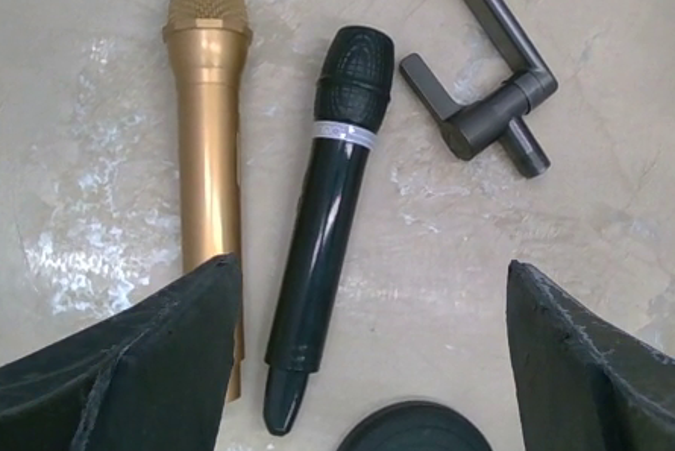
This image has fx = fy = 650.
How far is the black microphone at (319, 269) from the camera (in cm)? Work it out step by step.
True size: about 23.2 cm
Endpoints: (289, 431), (365, 28)
Size in pixels = sqrt((365 - 289)^2 + (431 - 28)^2) = 410 px
Depth = focal length * true size / size in pixels = 650 * 23.2 / 410 = 36.8 cm
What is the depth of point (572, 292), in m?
0.44
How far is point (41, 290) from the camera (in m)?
0.35
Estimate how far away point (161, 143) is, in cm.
37.7
